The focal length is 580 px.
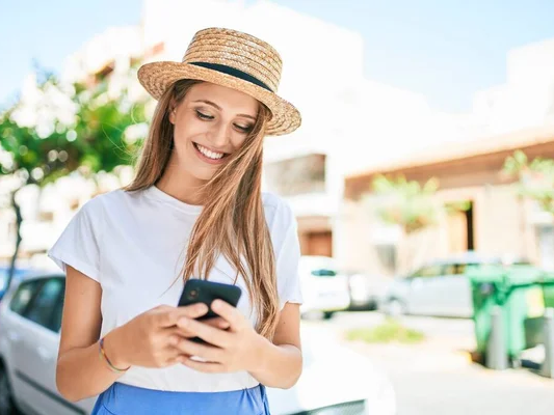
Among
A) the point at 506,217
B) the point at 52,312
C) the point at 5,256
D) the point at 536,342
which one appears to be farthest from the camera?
the point at 5,256

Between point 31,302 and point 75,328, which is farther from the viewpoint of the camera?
point 31,302

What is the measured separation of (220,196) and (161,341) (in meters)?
0.52

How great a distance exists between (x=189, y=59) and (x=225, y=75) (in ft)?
0.67

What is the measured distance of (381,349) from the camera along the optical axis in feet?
29.2

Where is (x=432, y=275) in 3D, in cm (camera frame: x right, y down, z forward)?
(391, 171, 1452)

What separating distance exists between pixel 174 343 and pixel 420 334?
880 cm

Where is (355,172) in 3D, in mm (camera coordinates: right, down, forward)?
(3185, -1405, 23290)

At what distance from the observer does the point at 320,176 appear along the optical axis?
82.9 ft

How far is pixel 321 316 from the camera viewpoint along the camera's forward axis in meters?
14.1

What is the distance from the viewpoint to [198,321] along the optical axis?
1109mm

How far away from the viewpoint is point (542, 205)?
36.5 feet

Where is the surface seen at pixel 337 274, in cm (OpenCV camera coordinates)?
(154, 171, 1475)

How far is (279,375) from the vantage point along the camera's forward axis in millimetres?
1371

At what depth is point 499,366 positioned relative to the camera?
7.09 metres

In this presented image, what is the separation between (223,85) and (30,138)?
6.06 meters

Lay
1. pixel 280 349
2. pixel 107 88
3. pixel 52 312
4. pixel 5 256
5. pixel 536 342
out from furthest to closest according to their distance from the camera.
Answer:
1. pixel 5 256
2. pixel 107 88
3. pixel 536 342
4. pixel 52 312
5. pixel 280 349

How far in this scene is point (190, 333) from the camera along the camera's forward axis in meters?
1.10

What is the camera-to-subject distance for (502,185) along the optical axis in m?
18.8

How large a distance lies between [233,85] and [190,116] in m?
0.15

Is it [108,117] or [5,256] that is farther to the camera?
[5,256]

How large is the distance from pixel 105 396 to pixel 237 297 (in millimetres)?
616

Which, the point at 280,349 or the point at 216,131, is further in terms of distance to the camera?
the point at 216,131
